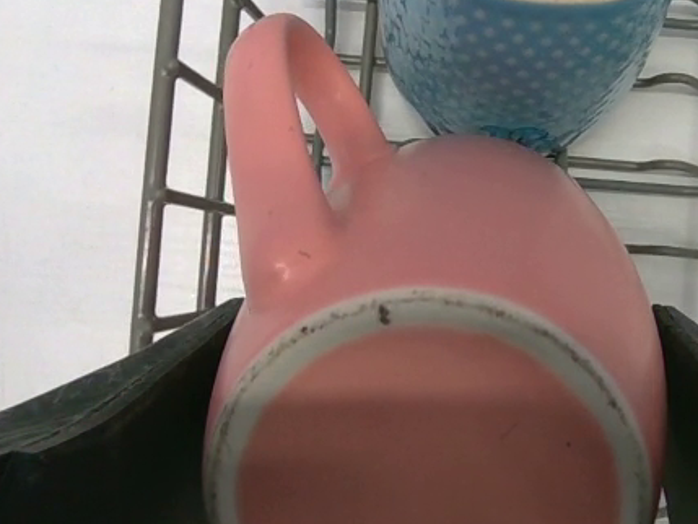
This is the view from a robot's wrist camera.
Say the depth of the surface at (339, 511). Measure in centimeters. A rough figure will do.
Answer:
10 cm
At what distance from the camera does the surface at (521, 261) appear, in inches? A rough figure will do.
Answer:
4 in
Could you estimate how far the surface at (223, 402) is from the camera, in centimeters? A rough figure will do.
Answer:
10 cm
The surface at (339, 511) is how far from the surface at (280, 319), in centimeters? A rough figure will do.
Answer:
3 cm
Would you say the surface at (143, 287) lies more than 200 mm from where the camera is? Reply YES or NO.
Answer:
NO
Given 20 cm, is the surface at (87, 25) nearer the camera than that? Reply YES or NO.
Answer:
NO
